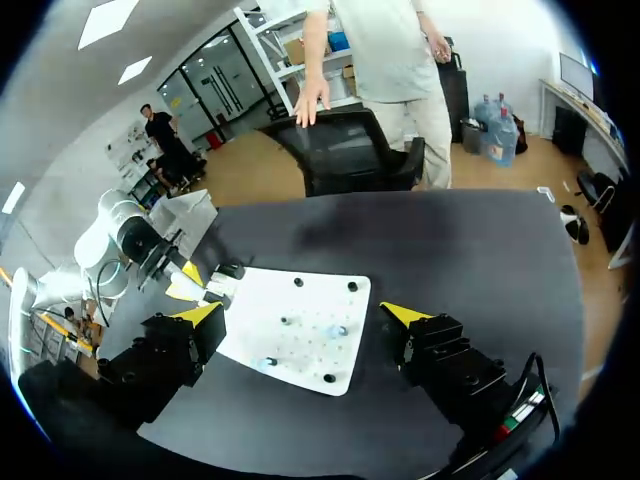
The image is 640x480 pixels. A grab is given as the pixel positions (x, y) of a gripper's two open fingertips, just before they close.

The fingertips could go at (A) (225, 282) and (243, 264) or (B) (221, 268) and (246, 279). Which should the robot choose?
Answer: B

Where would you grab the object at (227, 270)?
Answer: [[217, 277], [252, 273]]

